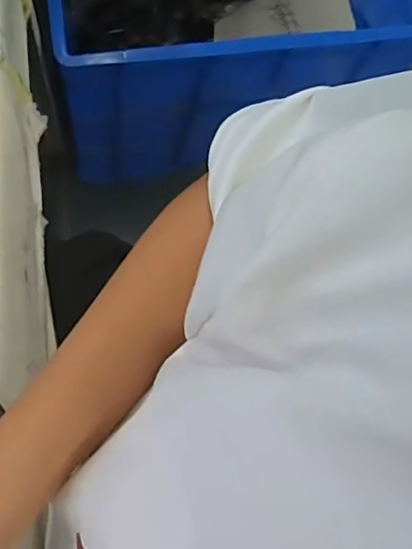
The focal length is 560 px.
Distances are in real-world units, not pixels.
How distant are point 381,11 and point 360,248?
1.03 metres

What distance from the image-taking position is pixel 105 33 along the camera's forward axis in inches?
48.00

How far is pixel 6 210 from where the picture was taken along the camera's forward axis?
43.0 centimetres

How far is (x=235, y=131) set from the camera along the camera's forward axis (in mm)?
323

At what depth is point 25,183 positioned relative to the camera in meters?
0.47

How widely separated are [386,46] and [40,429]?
34.18 inches

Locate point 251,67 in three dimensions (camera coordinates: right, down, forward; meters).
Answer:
(0.072, -0.345, 0.921)

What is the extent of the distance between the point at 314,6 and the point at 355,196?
1.12 meters

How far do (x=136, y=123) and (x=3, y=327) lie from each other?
68.1cm

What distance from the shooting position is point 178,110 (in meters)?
1.01

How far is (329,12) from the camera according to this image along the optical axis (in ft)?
3.73

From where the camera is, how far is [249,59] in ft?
2.98

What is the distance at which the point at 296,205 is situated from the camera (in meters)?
0.18

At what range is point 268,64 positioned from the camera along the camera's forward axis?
913mm

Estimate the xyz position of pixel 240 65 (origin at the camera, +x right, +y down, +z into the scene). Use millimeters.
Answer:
(56, -347, 918)

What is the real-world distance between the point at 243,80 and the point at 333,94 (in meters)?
0.69

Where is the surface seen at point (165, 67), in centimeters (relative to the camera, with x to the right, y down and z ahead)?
(-6.9, -34.5, 90.8)
